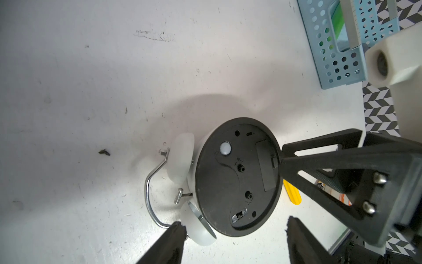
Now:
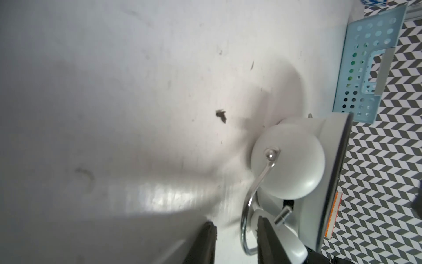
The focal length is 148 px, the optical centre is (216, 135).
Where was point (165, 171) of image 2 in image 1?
[61, 186]
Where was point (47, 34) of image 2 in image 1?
out of view
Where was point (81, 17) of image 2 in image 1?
out of view
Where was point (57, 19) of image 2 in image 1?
out of view
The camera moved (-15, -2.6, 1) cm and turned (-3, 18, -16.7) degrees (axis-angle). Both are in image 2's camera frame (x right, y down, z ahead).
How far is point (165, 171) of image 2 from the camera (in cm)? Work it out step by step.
Same point in image 1: (61, 186)
Lens distortion: small
With the camera's turn undone = (61, 186) rotated by (3, -18, 16.7) degrees = (-103, 122)
Shift in x = -103 - 165 = -268 px
Pixels from centre = -103 - 216 = -319 px
Depth = (focal length * move right - pixels from centre * move ahead) / shift = (148 * (-15) - (-319) * 1) / (-268) = (-2220 - (-319)) / (-268) = -1901 / (-268) = 7.1 cm
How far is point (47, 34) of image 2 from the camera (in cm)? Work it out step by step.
Same point in image 1: out of view, so can't triangulate
Estimated depth ~ 3.9 cm
